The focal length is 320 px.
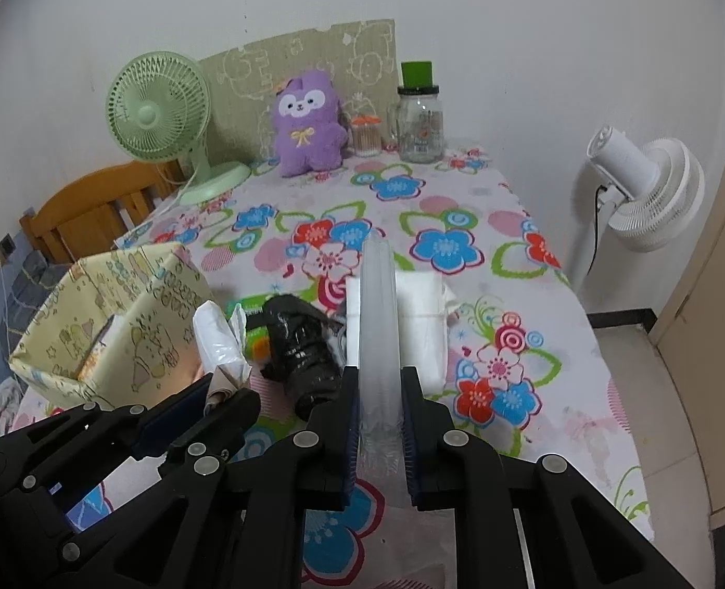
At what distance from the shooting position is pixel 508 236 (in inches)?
13.60

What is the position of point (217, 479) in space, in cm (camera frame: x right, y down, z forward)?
(-3.5, 4.3, 6.1)

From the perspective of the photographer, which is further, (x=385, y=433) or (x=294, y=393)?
(x=294, y=393)

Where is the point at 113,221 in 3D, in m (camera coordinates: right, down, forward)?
(-0.776, -0.224, 0.754)

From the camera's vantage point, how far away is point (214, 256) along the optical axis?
1.300 feet

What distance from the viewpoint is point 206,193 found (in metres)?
0.553

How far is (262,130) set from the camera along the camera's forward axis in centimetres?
62.9

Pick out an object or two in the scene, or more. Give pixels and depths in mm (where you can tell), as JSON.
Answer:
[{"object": "clear plastic sleeve", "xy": [378, 315]}, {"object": "floral table", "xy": [490, 263], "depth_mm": 314}]

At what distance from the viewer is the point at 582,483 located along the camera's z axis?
5.2 cm

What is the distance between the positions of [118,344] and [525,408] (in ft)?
0.930

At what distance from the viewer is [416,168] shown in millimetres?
515

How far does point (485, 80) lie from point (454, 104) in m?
0.089

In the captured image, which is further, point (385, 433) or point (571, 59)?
point (571, 59)

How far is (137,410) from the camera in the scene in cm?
10.5

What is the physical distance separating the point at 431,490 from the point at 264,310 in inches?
7.91

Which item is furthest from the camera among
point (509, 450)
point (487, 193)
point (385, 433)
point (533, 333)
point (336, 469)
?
point (487, 193)

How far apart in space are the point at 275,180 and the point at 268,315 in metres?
0.403

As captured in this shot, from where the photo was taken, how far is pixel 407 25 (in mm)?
458
